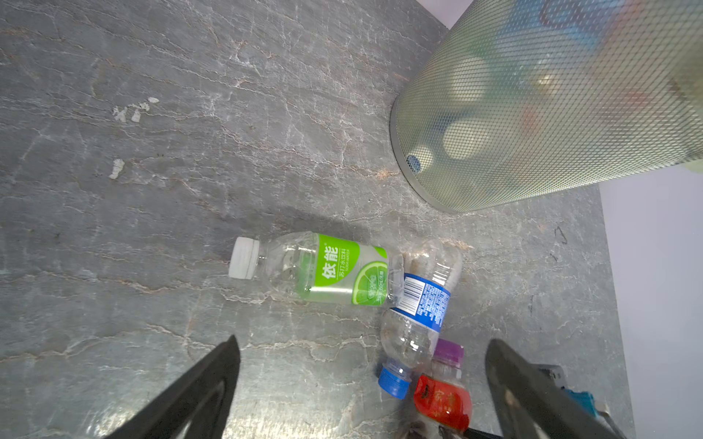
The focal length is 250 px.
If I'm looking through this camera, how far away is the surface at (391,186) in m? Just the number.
0.344
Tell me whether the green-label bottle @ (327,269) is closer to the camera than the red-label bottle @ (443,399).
Yes
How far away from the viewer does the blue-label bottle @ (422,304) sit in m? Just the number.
0.258
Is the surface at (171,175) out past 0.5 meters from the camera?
No
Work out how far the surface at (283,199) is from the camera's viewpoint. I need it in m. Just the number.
0.270
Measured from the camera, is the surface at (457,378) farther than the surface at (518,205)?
No
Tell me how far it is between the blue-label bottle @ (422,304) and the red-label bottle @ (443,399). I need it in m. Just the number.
0.091
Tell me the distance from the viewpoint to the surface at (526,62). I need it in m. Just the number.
0.204
